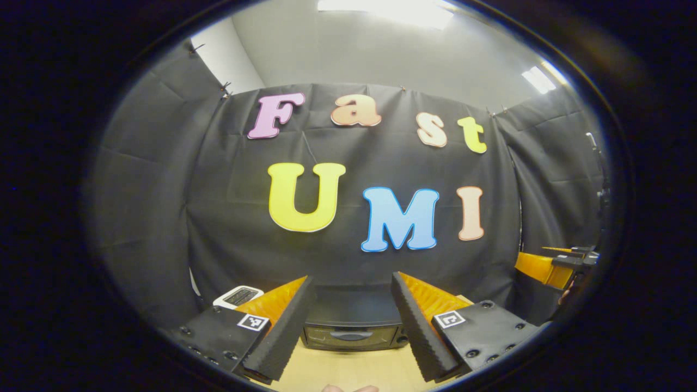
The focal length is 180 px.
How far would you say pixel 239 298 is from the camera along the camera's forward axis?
0.444 metres

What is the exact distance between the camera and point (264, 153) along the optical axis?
75.5cm

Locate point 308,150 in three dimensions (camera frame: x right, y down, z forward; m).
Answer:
(-0.186, -0.265, 0.771)

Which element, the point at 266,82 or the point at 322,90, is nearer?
the point at 322,90

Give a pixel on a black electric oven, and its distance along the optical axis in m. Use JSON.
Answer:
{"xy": [353, 326], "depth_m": 0.342}

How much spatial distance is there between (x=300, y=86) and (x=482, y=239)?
147.9 cm

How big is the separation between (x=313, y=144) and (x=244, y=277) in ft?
2.725

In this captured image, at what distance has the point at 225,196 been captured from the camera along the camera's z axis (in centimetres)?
69.8

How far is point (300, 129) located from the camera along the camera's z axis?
2.591 ft

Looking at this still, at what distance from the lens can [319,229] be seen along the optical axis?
72.4 cm

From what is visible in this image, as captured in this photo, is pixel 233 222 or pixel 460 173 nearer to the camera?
pixel 233 222

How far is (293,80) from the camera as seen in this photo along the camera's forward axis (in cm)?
187.8

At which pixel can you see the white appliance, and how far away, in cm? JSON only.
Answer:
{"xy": [238, 296], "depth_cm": 44.8}

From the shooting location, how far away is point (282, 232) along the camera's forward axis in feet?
2.326

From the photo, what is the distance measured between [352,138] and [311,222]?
0.481 m

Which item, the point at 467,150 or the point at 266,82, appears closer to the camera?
the point at 467,150

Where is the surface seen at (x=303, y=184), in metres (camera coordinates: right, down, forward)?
(-0.197, -0.078, 0.751)

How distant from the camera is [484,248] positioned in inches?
29.15

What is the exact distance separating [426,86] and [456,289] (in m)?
2.655
